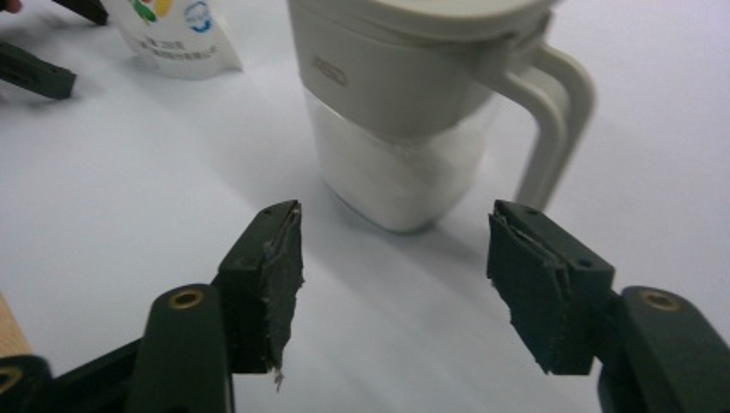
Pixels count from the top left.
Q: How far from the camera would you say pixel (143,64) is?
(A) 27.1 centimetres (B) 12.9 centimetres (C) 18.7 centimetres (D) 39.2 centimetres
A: (A) 27.1 centimetres
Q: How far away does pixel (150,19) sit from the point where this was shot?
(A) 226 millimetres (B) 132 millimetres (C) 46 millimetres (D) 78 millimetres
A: (A) 226 millimetres
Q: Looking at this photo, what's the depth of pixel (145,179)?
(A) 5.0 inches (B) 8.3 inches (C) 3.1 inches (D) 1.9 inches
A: (B) 8.3 inches
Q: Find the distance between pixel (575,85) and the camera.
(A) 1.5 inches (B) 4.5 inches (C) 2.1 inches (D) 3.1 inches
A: (B) 4.5 inches
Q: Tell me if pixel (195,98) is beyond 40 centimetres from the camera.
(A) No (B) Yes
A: (A) No
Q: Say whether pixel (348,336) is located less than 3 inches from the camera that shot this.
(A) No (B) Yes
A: (A) No
